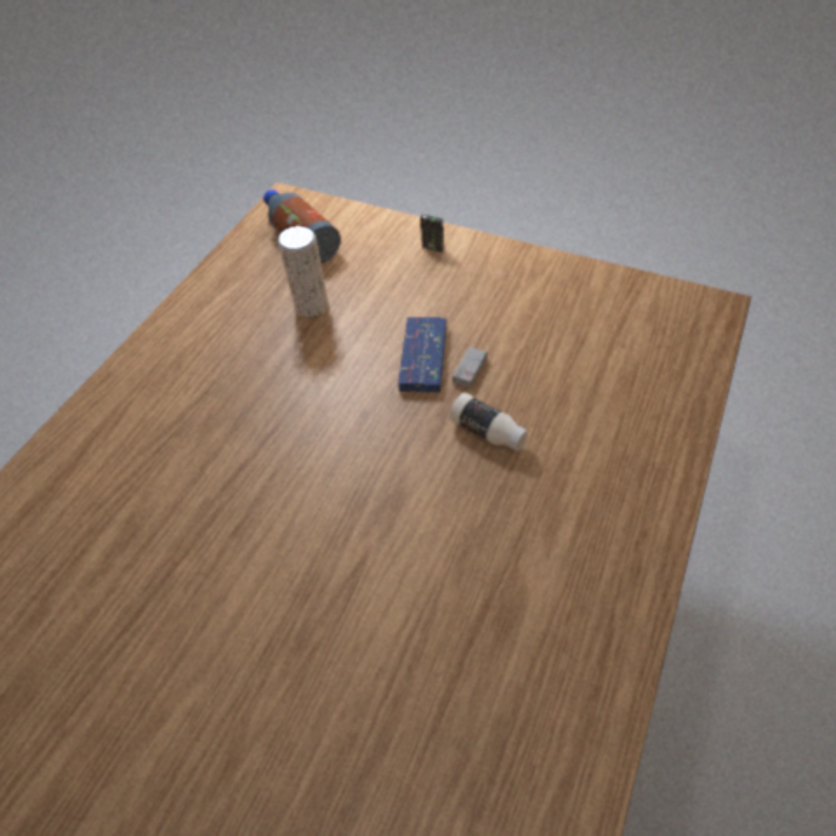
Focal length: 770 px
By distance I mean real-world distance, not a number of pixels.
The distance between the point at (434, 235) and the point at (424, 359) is 11 inches.
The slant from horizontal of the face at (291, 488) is 0 degrees.
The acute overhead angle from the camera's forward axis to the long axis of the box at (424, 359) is 10 degrees.
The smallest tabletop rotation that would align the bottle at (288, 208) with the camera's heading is 32 degrees.
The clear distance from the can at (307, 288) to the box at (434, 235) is 8 inches.
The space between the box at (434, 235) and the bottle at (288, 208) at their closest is 5 inches.
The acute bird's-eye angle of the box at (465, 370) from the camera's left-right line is 64 degrees.
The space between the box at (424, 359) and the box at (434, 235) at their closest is 7 inches.
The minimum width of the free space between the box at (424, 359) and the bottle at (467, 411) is 2 inches.
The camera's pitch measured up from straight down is 40 degrees.
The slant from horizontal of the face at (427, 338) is 0 degrees.
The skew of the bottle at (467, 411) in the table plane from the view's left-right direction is 38 degrees.
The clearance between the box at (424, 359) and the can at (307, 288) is 5 inches.
